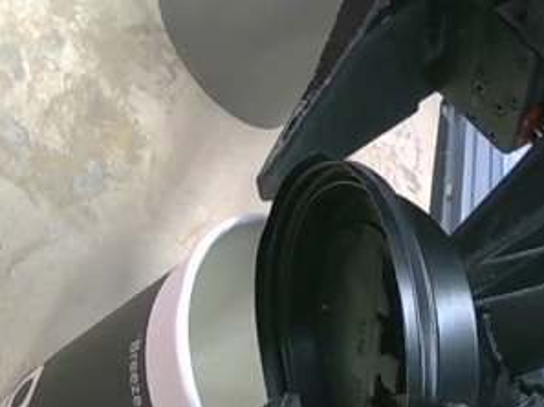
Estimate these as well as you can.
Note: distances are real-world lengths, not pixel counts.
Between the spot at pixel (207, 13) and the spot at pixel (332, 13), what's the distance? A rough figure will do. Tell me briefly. Roughly 6 centimetres in a straight line.
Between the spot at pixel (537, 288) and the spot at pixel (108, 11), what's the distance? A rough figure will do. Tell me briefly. Roughly 24 centimetres in a straight line.
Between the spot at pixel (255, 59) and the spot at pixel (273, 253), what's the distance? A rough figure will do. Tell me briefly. Roughly 20 centimetres in a straight line.
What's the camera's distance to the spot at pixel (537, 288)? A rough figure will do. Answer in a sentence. The spot at pixel (537, 288) sits about 22 centimetres away.
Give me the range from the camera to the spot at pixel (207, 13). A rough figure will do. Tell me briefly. 38 centimetres or so.
